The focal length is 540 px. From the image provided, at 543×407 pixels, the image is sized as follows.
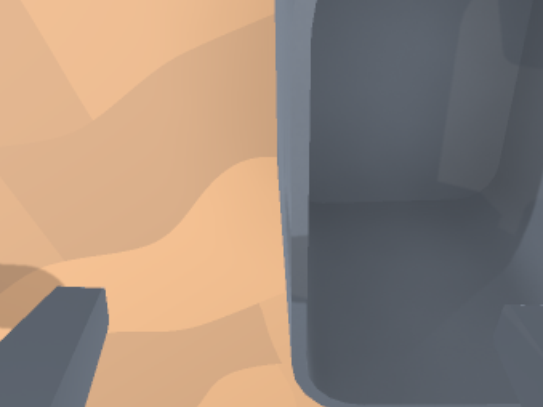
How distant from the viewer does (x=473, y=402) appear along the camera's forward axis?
0.12 m

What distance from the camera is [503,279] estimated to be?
0.510ft

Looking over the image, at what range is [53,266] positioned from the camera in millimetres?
209

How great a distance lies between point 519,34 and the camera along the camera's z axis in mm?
165

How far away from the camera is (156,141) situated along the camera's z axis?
0.18m

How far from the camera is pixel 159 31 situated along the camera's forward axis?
16.4cm

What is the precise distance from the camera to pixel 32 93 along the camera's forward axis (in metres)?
0.17

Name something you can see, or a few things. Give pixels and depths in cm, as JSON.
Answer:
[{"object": "bin", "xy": [503, 137], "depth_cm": 18.2}]

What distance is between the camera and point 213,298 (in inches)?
8.61

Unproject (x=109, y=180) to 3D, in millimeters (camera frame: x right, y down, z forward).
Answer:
(-58, -8, 190)

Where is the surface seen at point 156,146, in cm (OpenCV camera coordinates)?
(-4.0, -2.0, 18.4)
